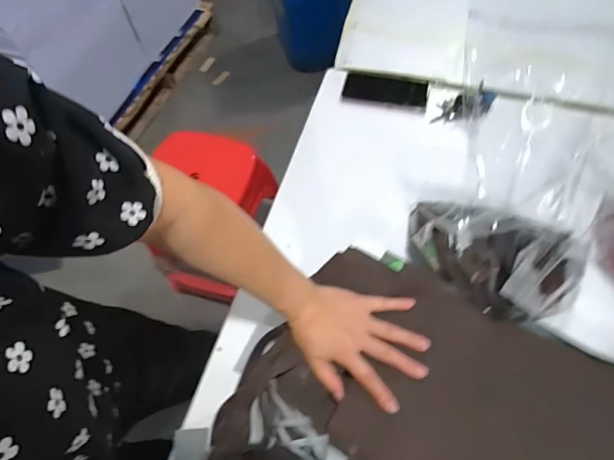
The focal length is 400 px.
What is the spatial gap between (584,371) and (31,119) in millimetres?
585

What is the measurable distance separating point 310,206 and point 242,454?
0.38 m

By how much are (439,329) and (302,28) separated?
5.052 ft

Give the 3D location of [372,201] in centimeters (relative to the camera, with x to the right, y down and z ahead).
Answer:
(11.6, -5.1, 69.9)

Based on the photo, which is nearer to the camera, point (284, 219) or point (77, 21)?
point (284, 219)

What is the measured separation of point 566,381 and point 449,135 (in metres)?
0.44

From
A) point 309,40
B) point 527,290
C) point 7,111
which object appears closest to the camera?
point 7,111

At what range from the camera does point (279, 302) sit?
0.47m

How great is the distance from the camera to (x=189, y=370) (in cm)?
66.4

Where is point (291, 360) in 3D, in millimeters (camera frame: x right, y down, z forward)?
(-18, 161, 511)

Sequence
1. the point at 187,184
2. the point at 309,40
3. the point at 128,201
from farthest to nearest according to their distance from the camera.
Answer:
the point at 309,40 > the point at 187,184 > the point at 128,201

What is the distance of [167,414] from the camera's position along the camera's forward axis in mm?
984

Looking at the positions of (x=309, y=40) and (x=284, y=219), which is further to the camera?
(x=309, y=40)

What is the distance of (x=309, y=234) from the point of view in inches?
27.04

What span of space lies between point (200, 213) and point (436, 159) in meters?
0.48

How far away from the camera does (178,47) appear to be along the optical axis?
1.86 meters

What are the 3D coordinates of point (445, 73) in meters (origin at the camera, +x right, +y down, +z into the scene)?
(0.307, -0.347, 0.855)

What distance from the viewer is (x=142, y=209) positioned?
0.29 meters

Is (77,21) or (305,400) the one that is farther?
(77,21)

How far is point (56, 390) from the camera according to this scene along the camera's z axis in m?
0.25

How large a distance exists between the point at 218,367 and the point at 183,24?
1.80 m

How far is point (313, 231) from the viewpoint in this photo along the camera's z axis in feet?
2.26

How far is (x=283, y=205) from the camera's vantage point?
69.2cm
